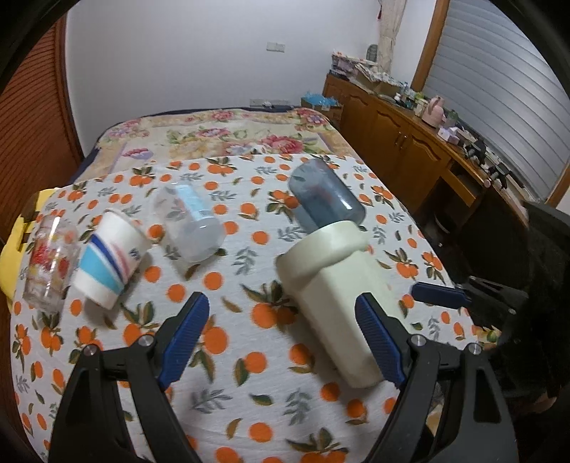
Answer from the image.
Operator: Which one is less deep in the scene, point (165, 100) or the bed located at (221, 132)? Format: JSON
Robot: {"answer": "bed located at (221, 132)"}
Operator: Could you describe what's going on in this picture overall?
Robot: A dark gripper reaches in from the edge of the view over a surface covered in white cloth with orange and grey flowers. Several cup-like or cylindrical objects lie or stand on the cloth, including clear, blue-grey, striped and pale green ones. Behind them are a floral bedspread, a plain pale wall and a long wooden cabinet with small items on top.
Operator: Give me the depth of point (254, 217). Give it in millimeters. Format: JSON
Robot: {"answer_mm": 286}
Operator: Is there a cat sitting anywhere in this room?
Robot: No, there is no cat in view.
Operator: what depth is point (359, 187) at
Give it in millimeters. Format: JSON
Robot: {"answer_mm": 382}
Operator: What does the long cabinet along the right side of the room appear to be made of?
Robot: Brown wood.
